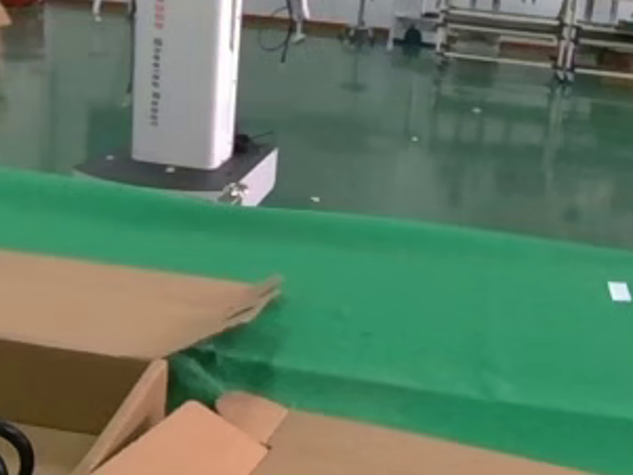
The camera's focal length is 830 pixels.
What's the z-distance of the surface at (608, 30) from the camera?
577 cm
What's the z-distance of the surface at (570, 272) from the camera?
74 cm
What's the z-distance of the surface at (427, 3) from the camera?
626 cm
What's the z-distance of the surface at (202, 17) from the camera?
248 cm
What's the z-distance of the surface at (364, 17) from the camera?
651 cm
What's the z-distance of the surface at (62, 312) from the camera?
56 cm
